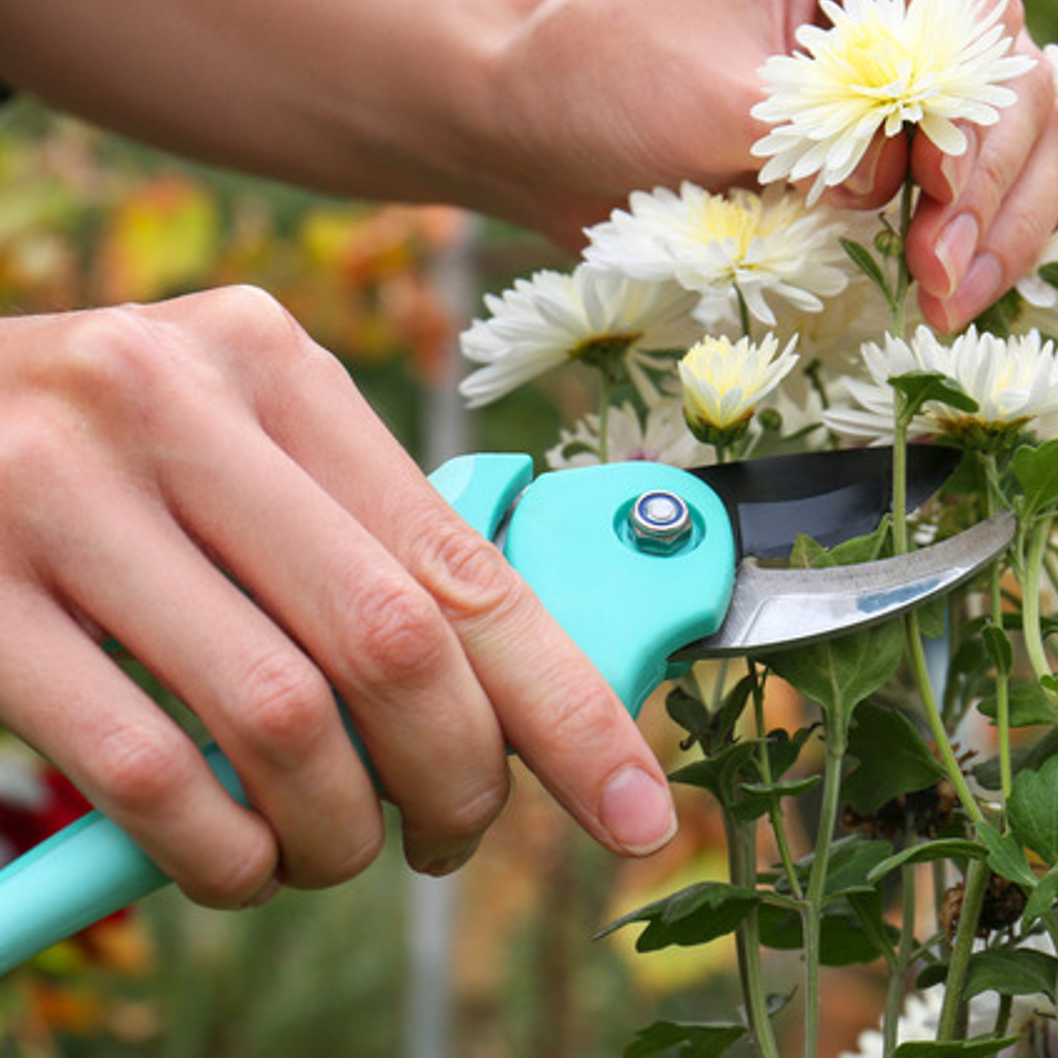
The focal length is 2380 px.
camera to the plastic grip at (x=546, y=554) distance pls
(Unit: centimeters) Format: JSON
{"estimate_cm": 41.0}
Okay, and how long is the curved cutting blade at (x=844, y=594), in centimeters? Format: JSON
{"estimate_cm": 6.1}
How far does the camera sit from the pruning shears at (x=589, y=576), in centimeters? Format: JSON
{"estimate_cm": 40.9}
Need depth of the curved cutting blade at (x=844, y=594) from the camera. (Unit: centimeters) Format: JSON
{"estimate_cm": 40.7}
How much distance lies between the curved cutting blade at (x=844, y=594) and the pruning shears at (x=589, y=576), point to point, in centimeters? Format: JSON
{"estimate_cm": 4.4}
